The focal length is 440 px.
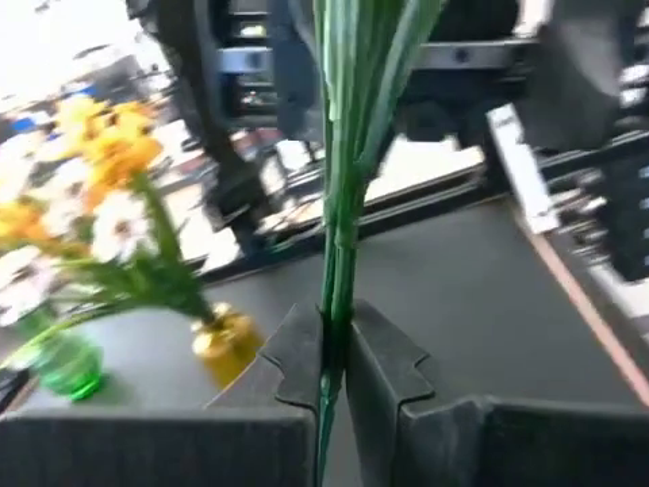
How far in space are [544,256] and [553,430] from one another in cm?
47.4

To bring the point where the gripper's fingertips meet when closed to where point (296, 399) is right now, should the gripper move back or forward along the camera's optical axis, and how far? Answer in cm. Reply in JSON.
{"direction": "back", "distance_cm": 4.9}

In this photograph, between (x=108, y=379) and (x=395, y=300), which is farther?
(x=108, y=379)

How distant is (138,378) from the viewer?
1.774ft

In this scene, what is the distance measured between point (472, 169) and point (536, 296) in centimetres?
27.0

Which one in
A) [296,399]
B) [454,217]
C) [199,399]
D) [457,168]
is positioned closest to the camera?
[296,399]

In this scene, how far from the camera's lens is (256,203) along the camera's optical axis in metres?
0.651

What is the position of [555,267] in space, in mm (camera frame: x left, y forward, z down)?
(-224, 444, 23)

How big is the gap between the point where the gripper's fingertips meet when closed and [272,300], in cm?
48.3

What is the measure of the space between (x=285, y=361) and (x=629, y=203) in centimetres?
63.8

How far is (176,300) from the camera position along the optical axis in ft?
1.208

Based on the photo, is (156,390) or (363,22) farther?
(156,390)

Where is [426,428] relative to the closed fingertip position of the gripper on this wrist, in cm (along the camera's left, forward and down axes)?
(-1.0, -5.9, 0.1)

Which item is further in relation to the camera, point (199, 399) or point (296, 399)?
point (199, 399)

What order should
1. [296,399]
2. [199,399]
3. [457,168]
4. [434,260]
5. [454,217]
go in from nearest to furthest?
1. [296,399]
2. [199,399]
3. [434,260]
4. [454,217]
5. [457,168]

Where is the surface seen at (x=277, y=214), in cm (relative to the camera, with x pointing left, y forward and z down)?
(7.3, 67.4, -4.5)

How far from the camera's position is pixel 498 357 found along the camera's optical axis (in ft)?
1.227

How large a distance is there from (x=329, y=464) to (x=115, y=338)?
0.455 m

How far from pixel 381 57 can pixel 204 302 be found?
340 mm

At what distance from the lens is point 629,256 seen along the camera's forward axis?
60.1 cm

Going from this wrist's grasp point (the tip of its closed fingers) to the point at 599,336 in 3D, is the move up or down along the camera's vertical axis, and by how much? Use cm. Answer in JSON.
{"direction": "down", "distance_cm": 5.2}

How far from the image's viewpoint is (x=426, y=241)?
22.33 inches

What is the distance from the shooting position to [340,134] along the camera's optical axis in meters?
0.088

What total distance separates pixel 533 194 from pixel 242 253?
405 millimetres

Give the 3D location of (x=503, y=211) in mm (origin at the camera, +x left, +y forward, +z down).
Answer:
(-221, 562, -39)

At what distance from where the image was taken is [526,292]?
1.407 feet

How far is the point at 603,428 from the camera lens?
36 mm
